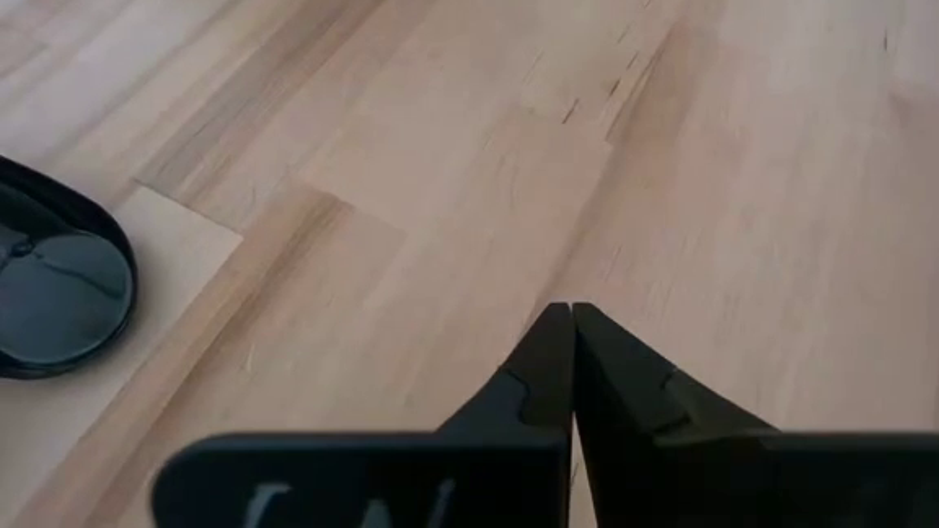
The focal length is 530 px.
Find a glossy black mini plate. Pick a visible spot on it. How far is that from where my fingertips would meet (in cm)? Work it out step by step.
Where the fingertips would meet: at (575, 332), depth ≈ 11.0 cm
Glossy black mini plate: at (67, 253), depth ≈ 15.6 cm
Forward = object depth - fingertip depth = 15.6 - 11.0 = 4.6 cm
Right of the fingertips ≈ -14.7 cm
Down from the fingertips ≈ -1.5 cm
Straight-line distance = sqrt(forward^2 + right^2 + down^2) = sqrt(4.6^2 + (-14.7)^2 + (-1.5)^2) = 15.5 cm
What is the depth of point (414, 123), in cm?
19.4
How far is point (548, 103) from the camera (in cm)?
20.3
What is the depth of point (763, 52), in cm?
22.4
